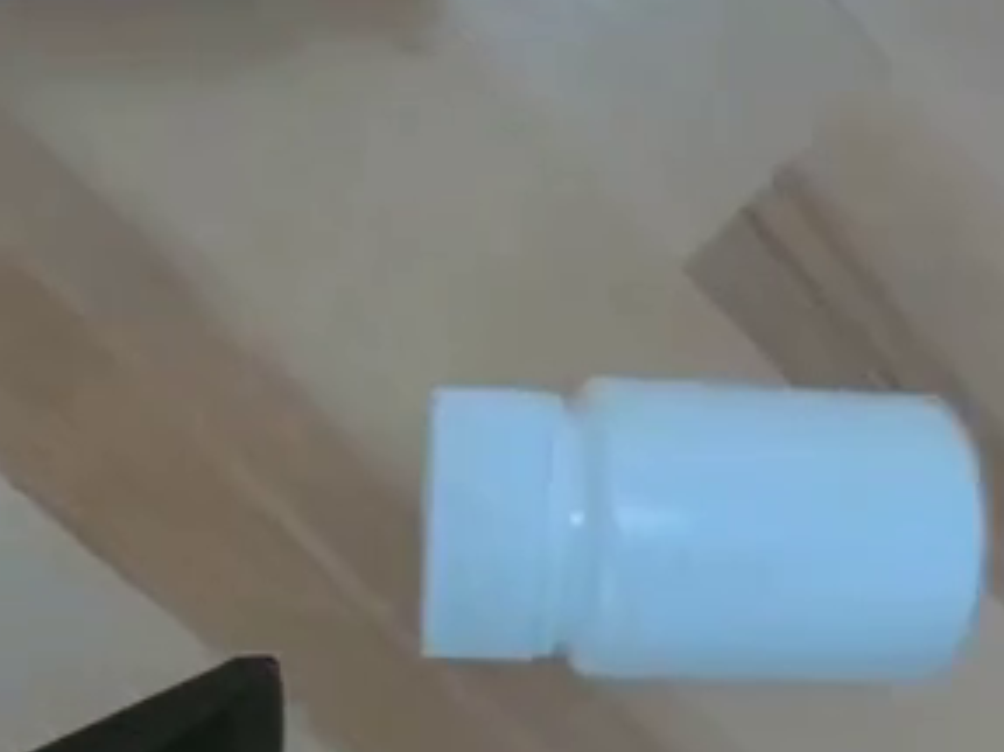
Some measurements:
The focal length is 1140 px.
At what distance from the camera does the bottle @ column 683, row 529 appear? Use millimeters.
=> 138 mm
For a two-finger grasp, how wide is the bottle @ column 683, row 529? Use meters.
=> 0.037 m
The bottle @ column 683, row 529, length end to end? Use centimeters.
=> 6.9 cm
